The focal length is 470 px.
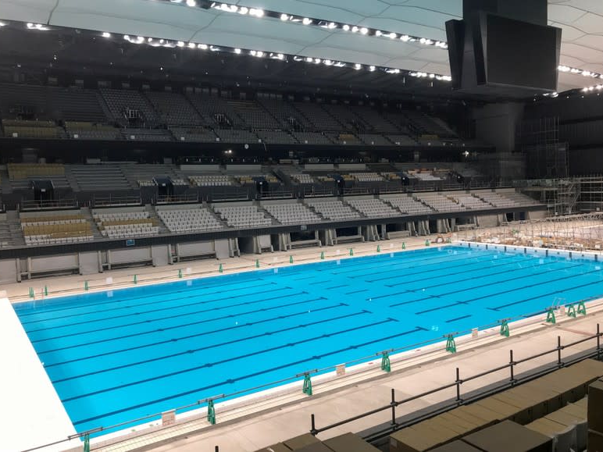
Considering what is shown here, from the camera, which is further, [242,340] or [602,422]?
[242,340]

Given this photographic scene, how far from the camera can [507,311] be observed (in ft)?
39.3

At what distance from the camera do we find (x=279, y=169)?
97.7 feet

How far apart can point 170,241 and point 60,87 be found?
13.0 m

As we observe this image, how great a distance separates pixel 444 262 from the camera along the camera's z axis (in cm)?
1954

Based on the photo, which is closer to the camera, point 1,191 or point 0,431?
point 0,431

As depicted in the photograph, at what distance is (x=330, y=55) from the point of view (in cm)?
2114

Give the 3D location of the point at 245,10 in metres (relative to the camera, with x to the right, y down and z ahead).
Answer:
(-1.77, -6.84, 14.82)

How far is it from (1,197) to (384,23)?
57.1 feet

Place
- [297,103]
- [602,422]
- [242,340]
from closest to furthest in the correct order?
[602,422] < [242,340] < [297,103]

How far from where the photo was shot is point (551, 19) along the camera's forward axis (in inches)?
617

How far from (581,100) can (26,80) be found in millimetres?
37684

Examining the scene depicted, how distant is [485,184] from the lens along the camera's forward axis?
3564 centimetres

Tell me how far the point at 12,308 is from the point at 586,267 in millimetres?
19286

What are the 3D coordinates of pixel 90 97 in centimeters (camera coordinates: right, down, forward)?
(-1212, -742, 2690)

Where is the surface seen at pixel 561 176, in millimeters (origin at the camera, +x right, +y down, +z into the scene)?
(19700, -3721, 35295)

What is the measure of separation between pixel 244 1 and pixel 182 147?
13917 millimetres

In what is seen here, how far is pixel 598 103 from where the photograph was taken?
34.3m

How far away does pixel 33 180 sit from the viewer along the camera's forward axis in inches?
858

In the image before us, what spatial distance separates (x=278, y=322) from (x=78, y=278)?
10.3m

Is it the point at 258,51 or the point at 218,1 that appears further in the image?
the point at 258,51

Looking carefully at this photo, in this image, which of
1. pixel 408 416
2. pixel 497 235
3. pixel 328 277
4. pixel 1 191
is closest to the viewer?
pixel 408 416

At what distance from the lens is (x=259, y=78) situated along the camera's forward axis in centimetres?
2806
